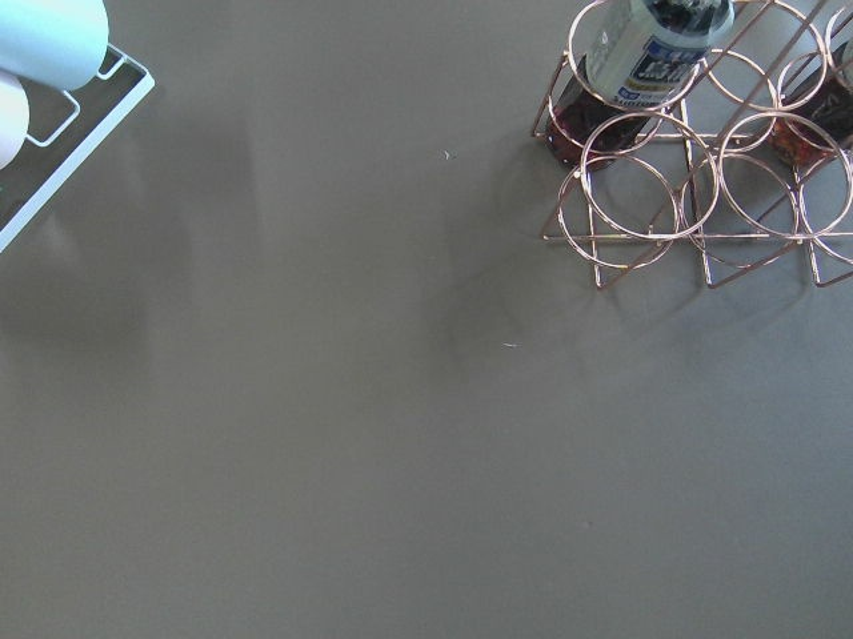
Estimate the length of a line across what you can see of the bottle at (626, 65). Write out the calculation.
Real size ≈ 5.5 cm
Endpoints: (596, 41), (666, 97)
Apparent size = √((666 − 596)² + (97 − 41)²) = 90 px
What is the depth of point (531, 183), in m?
0.500
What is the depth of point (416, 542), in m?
0.436
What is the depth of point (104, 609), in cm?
41.8
